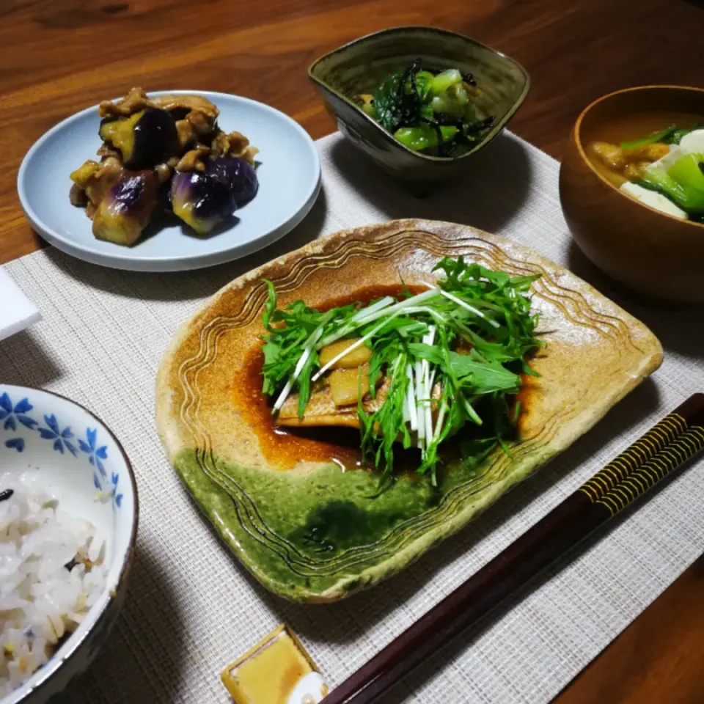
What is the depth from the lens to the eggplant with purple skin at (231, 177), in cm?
53.6
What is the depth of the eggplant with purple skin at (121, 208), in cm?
50.7
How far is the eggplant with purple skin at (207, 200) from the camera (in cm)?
51.5
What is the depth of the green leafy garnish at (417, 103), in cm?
56.7
